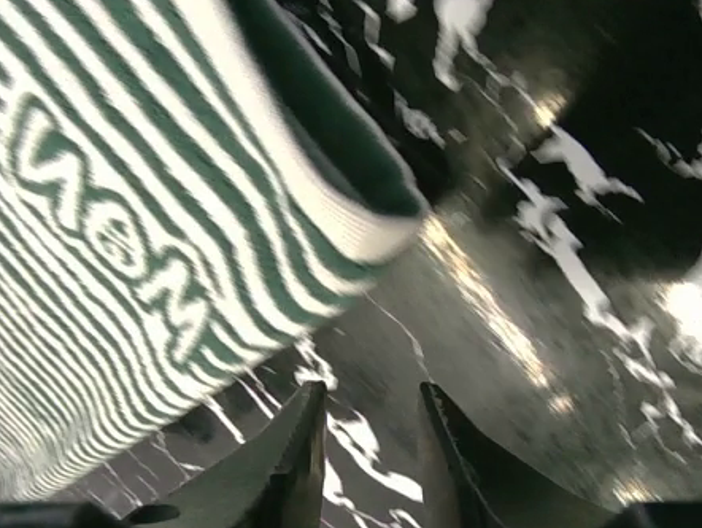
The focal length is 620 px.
### what's the side-to-side gap from the fingers to the striped towel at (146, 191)
Answer in inches.
2.9in to the left

### Along the gripper's forward direction, how far do the fingertips have left to the striped towel in inches?
about 3.2in

